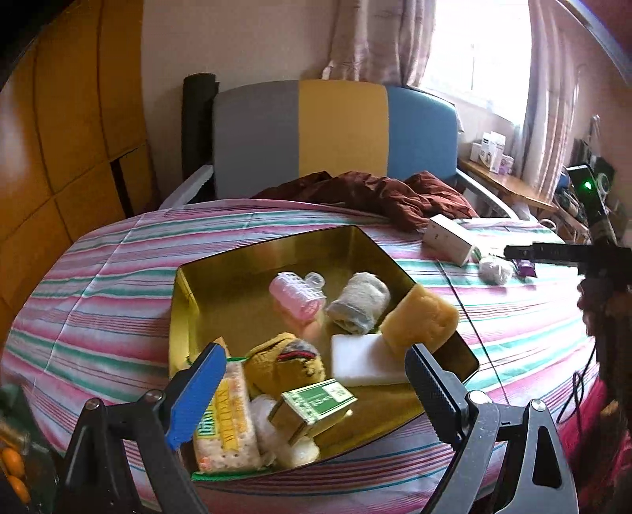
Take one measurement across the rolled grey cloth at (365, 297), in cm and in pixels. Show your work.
Actual size: about 7.3 cm
Edges: (341, 328), (380, 280)
Size in pixels = sqrt((380 - 341)^2 + (328 - 280)^2) = 62 px
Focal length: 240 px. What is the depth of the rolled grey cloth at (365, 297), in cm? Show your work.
Depth = focal length * actual size / size in pixels = 240 * 7.3 / 62 = 28.3 cm
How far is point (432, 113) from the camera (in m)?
0.826
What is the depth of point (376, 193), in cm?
46.2
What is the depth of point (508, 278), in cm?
34.6
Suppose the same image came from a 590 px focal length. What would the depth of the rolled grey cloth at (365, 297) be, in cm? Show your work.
Depth = focal length * actual size / size in pixels = 590 * 7.3 / 62 = 69.5 cm
